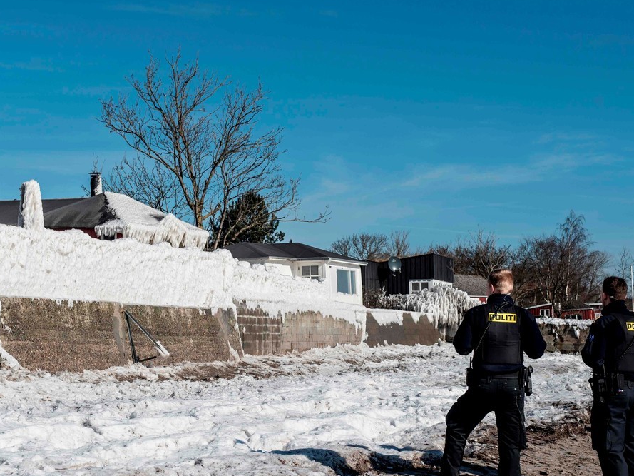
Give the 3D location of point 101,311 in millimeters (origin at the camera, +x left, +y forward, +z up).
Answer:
(3774, 14543, -1289)

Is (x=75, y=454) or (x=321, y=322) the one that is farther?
(x=321, y=322)

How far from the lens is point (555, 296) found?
74310 mm

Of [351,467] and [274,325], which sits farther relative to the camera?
[274,325]

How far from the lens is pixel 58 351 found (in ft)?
42.8

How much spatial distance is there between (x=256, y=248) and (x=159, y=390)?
1068 inches

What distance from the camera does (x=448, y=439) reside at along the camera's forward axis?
6448 millimetres

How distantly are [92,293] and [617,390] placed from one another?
10485mm

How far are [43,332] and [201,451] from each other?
21.0ft

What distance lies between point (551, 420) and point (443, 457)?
15.6ft

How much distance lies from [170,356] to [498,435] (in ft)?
33.7

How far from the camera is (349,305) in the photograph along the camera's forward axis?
81.9 feet

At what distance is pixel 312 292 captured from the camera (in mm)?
23328

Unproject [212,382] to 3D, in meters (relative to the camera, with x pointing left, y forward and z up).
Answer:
(1.81, 14.39, -2.50)

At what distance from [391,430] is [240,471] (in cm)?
312

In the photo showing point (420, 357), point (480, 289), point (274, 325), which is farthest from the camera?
point (480, 289)

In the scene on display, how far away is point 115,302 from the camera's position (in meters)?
15.1

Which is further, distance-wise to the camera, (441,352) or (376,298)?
(376,298)

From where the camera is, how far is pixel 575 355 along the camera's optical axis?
1264 inches

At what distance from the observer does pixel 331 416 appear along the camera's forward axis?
9848mm

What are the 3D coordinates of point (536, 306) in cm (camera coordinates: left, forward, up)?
(-1659, 6235, -517)

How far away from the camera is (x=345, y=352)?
2286 cm

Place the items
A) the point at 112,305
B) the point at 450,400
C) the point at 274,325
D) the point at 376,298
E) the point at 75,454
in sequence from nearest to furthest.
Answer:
the point at 75,454, the point at 450,400, the point at 112,305, the point at 274,325, the point at 376,298
